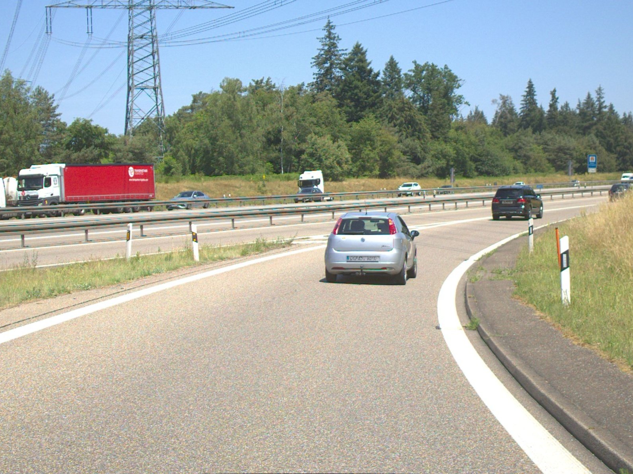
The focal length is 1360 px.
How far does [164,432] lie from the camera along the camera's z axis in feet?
31.5

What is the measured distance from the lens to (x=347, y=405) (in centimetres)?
1132

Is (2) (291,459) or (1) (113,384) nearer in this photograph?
(2) (291,459)

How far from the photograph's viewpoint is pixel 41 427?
973 centimetres

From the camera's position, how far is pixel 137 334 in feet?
56.1

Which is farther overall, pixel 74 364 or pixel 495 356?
pixel 495 356

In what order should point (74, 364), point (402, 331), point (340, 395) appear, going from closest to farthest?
point (340, 395)
point (74, 364)
point (402, 331)

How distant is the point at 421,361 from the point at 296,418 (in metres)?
4.64

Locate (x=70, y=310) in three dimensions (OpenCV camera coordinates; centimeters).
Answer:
(-366, 109, 2013)

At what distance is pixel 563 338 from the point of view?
1629 cm

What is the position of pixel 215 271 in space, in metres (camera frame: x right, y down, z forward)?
(-2.35, 0.79, 31.50)

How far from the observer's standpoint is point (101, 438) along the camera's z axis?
9397 mm

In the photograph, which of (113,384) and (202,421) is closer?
(202,421)

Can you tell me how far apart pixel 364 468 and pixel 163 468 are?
4.10 ft

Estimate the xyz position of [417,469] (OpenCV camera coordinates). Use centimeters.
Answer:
(64, 146, 858)

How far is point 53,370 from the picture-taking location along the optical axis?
42.8 ft

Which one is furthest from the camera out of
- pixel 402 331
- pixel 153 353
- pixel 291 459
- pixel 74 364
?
pixel 402 331

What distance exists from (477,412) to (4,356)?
5.45m

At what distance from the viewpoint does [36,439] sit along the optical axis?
915 centimetres

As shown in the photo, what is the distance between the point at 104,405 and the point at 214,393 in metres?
1.22

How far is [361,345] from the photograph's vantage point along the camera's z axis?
54.0 feet

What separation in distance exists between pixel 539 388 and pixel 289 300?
11655 mm

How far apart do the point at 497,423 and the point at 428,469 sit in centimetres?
213
